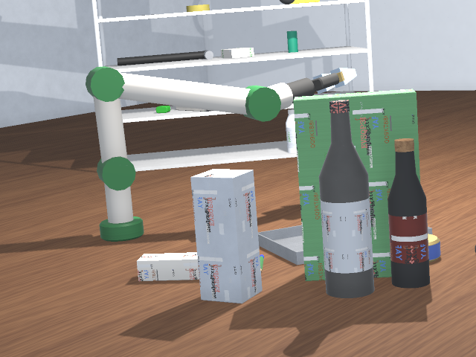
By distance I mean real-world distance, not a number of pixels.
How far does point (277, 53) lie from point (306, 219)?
1.505 m

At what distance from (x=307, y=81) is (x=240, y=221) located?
618 mm

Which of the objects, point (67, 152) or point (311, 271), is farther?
point (67, 152)

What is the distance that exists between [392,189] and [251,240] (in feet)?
0.773

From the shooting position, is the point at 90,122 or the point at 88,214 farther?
the point at 90,122

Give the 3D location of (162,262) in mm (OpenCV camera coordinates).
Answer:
(-130, 144, 1642)

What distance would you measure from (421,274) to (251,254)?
26.7cm

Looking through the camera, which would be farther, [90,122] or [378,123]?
[90,122]

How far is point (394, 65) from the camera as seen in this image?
4773mm

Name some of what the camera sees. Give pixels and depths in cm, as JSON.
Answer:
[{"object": "bottle", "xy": [345, 213], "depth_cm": 144.6}]

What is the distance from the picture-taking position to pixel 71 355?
51.52 inches

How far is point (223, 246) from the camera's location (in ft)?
4.853

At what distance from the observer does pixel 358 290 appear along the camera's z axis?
57.77 inches

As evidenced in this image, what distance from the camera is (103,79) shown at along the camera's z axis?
6.281ft

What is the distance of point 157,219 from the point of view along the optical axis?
2161 millimetres

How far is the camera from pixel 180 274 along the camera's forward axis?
164.1cm

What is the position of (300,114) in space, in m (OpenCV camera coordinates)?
(0.101, -0.102, 1.530)

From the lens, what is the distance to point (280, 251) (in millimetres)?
1744
